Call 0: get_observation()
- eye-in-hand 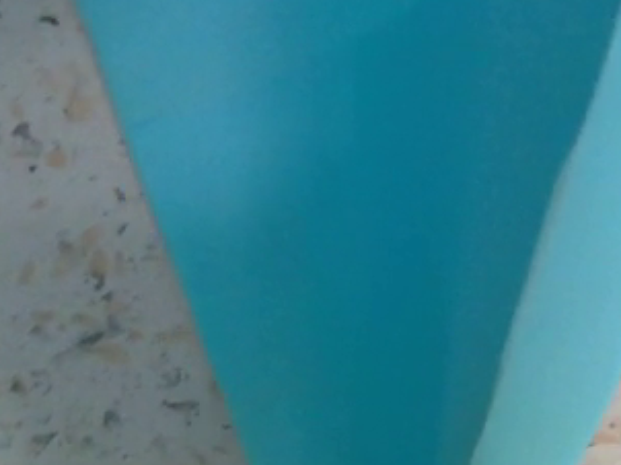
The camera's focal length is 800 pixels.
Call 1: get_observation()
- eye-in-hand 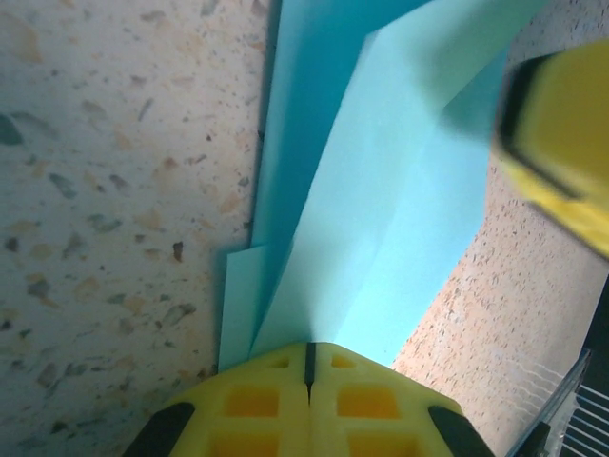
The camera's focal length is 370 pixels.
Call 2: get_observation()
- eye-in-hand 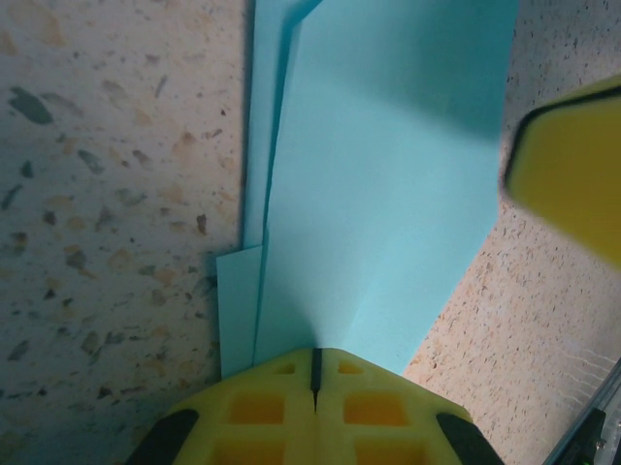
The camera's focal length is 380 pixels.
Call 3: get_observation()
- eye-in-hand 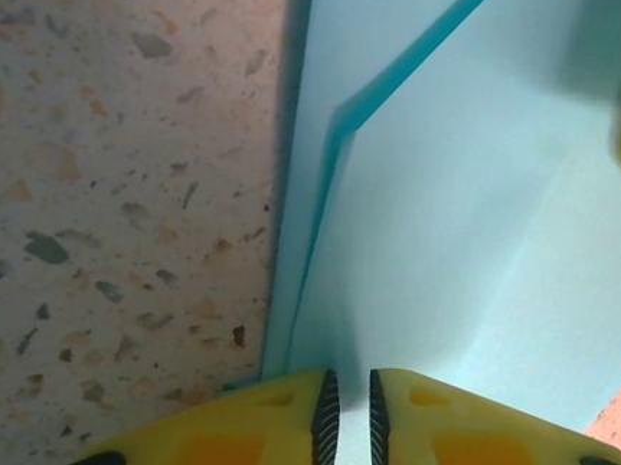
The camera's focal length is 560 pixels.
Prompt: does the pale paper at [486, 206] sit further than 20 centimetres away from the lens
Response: no

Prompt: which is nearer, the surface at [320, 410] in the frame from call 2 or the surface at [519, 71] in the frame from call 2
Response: The surface at [320, 410] in the frame from call 2, I think.

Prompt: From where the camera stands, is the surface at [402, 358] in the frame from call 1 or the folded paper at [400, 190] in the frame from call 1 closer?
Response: The folded paper at [400, 190] in the frame from call 1 is closer to the camera.

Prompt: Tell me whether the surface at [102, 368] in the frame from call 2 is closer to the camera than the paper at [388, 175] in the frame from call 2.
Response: yes

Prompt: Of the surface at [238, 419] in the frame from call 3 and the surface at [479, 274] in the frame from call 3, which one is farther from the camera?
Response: My answer is the surface at [479, 274] in the frame from call 3.

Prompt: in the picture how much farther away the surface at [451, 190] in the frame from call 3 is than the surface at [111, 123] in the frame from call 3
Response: That's about 2.6 centimetres.

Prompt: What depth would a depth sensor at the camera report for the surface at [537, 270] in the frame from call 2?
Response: Somewhere near 18.7 centimetres.

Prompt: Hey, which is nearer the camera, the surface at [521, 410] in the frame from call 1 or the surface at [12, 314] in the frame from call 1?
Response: It looks like the surface at [12, 314] in the frame from call 1 is nearer.

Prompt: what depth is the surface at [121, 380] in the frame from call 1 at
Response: 6.3 centimetres or so.

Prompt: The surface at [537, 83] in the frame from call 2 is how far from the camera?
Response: Around 14.1 centimetres.

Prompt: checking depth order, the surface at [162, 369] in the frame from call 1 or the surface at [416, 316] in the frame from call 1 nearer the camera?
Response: I'd say the surface at [162, 369] in the frame from call 1.

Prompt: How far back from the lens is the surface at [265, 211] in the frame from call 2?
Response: It's 7.6 centimetres away.

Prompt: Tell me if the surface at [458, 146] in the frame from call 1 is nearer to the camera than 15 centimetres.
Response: yes

